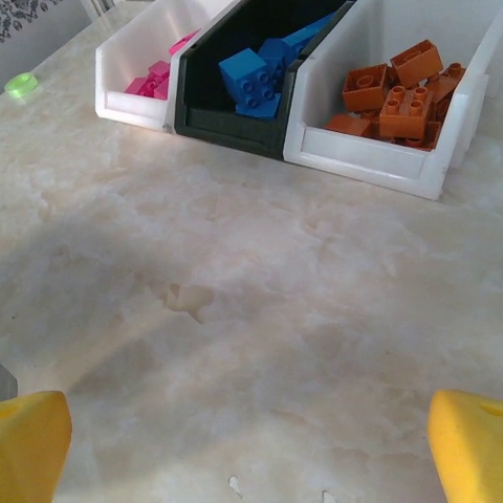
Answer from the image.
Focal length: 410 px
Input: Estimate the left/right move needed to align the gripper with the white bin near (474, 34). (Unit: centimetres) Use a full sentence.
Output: The lateral shift required before the jaws line up with the white bin near (474, 34) is 18.6 centimetres to the right.
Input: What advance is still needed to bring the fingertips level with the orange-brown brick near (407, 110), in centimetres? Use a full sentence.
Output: The orange-brown brick near (407, 110) lies ahead of the gripper tips, along the gripper axis, by 24.5 centimetres.
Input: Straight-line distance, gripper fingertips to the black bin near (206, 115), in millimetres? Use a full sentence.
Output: The distance separating the black bin near (206, 115) from the fingertips is 317 millimetres.
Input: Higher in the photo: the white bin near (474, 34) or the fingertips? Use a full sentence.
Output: The white bin near (474, 34) is higher in the photo.
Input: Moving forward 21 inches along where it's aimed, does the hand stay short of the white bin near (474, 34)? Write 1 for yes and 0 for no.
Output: 0
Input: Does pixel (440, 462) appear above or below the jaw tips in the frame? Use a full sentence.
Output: Pixel (440, 462) appears below the jaw tips in the frame.
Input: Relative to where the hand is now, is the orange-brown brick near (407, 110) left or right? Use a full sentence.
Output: The orange-brown brick near (407, 110) is positioned to the gripper's right.
